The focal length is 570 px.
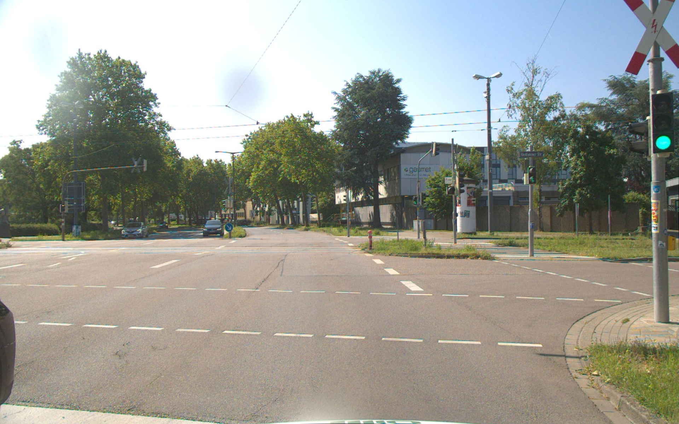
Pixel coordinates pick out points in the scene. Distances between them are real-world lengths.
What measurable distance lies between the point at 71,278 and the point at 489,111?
31395 millimetres

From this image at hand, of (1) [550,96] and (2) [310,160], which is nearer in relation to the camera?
(1) [550,96]

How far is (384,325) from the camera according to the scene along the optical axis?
7990 millimetres

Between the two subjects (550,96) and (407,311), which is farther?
(550,96)

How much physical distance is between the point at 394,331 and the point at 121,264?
1351cm

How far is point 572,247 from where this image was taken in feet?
77.0

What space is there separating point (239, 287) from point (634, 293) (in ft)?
26.4

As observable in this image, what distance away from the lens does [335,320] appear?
8385 millimetres

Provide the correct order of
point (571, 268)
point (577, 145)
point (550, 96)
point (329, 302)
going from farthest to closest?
point (550, 96) → point (577, 145) → point (571, 268) → point (329, 302)

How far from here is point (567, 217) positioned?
1931 inches

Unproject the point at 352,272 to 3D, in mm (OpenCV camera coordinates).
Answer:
(189, 1614, 14974)

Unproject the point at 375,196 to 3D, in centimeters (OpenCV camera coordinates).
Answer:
(364, -138, 6897)

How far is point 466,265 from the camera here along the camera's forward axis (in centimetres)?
1663

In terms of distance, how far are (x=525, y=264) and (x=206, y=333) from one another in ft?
38.6

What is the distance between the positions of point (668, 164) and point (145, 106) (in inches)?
2284

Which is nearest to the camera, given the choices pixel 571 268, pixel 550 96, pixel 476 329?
pixel 476 329

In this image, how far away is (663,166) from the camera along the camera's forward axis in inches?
2693

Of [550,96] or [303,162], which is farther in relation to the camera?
[303,162]

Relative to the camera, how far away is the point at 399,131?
64.6 metres

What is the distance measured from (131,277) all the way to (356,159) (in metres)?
51.5

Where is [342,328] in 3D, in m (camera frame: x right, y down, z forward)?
(-0.03, 1.56, 7.75)

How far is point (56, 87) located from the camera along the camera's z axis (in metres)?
59.9

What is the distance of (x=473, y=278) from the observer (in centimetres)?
1363
